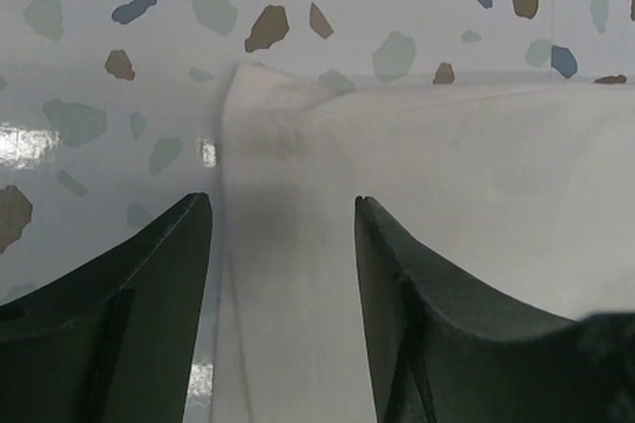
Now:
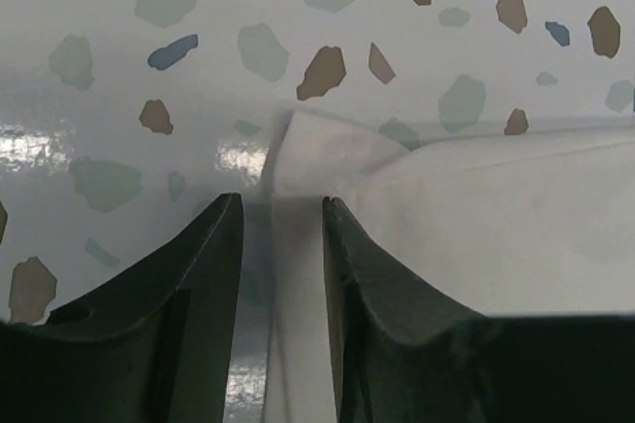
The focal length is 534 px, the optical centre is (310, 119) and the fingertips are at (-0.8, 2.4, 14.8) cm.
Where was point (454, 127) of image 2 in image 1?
[386, 78]
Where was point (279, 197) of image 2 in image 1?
[227, 133]
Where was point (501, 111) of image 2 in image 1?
[430, 64]
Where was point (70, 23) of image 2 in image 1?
out of view
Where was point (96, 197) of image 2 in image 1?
[67, 134]
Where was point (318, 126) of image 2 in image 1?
[262, 75]
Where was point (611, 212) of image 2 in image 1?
[528, 152]
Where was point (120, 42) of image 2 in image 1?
[87, 0]
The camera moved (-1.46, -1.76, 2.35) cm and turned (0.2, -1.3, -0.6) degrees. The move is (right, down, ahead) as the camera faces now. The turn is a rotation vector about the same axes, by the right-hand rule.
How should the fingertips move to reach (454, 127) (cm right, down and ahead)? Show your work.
Same point in image 1: (386, 78)
Lens distortion: small
Without the rotation = (386, 78) rotated by (-0.2, 1.3, 0.6) degrees = (399, 81)
Parallax in x = 399 - 454 = -55 px
Pixels from centre = 399 - 310 = 89 px
Depth = (focal length * move right - pixels from centre * move ahead) / parallax = (534 * (-1.46) - 89 * 2.35) / (-55) = (-779.64 - 209.15) / (-55) = -988.79 / (-55) = 18.0 cm
Right of the camera = (x - centre x) * depth / focal length = (454 - 310) * 18.0 / 534 = 4.9 cm
Down from the camera = (y - centre y) * depth / focal length = (127 - 119) * 18.0 / 534 = 0.3 cm
From the fingertips = (right, down, depth) - fingertips = (4.9, 0.3, 18.0) - (-0.8, 2.4, 14.8) = (5.7, -2.1, 3.2) cm
Between the fingers? no
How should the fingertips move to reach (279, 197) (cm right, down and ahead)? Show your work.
Same point in image 1: (227, 133)
Lens distortion: small
Without the rotation = (227, 133) rotated by (-0.2, 1.3, 0.6) degrees = (239, 134)
Parallax in y = 134 - 197 = -63 px
Pixels from centre = 134 - 119 = 15 px
Depth = (focal length * move down - pixels from centre * move ahead) / parallax = (534 * (-1.76) - 15 * 2.35) / (-63) = (-939.84 - 35.25) / (-63) = -975.09 / (-63) = 15.5 cm
Right of the camera = (x - centre x) * depth / focal length = (279 - 310) * 15.5 / 534 = -0.9 cm
Down from the camera = (y - centre y) * depth / focal length = (197 - 119) * 15.5 / 534 = 2.3 cm
From the fingertips = (right, down, depth) - fingertips = (-0.9, 2.3, 15.5) - (-0.8, 2.4, 14.8) = (-0.1, -0.1, 0.7) cm
Between the fingers? maybe
